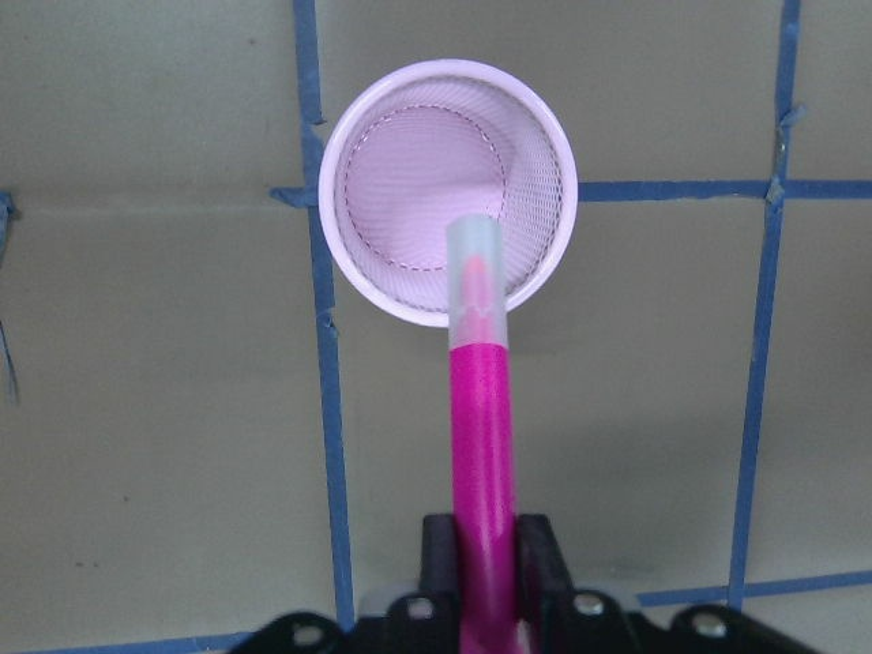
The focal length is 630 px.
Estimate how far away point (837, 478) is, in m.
0.380
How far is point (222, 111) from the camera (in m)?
0.293
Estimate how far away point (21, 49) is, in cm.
27.8
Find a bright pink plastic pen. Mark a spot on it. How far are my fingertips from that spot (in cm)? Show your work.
Where the fingertips would meet: at (485, 555), depth ≈ 16.0 cm
Bright pink plastic pen: at (481, 435), depth ≈ 15.2 cm
Ahead = object depth - fingertip depth = 15.2 - 16.0 = -0.8 cm
Right of the fingertips ≈ -0.1 cm
Down from the fingertips ≈ -3.2 cm
Distance = √(ahead² + right² + down²) = √((-0.8)² + (-0.1)² + (-3.2)²) = 3.3 cm
